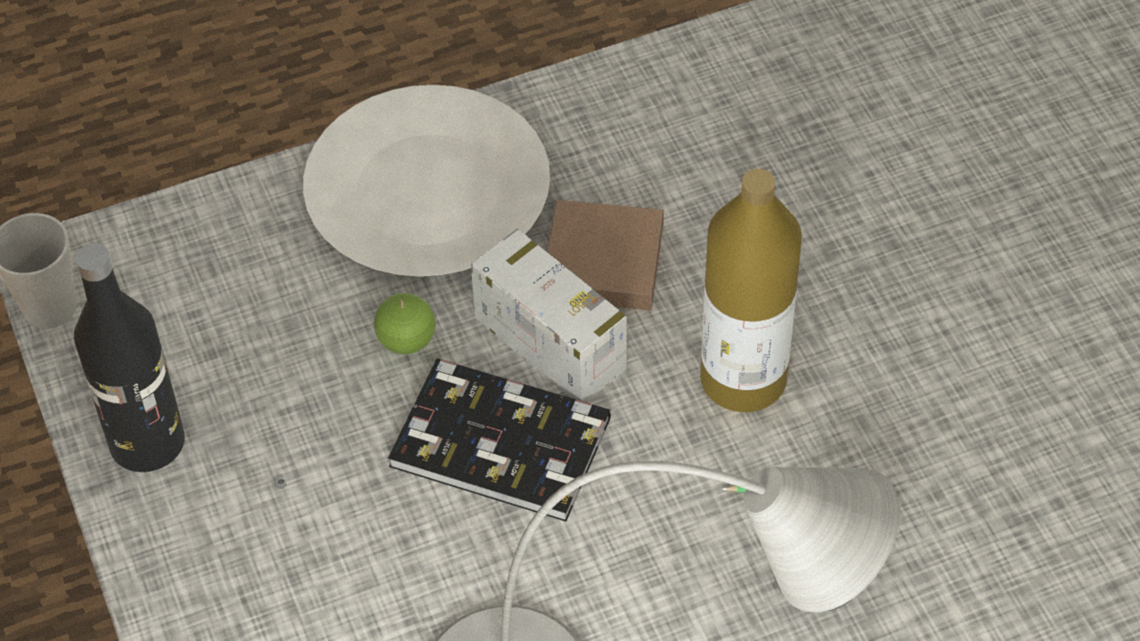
Would you say the box at (609, 248) lies more than 4.2 m from where the camera is? Answer yes or no. no
Depth reading at the plate at (425, 179)? A rough figure will do. Tell me briefly. Roughly 2.5 m from the viewpoint.
Less than 6 m from the camera: is that where pixel (713, 75) is? Answer yes or no. yes
How far away from the viewer does the bottle at (126, 369) sit? A rough figure will do. Tell me briefly. Somewhere near 2.2 m.
Is the separation between pixel (517, 223) and the camera under 5 m? Answer yes or no. yes
How far away from the viewer does pixel (753, 333) sit? A rough figure will do. Answer in a sentence. The camera is 2.2 m from pixel (753, 333).
Am I right that pixel (272, 620) is closer to the camera than pixel (300, 133), or not? Answer yes or no. yes
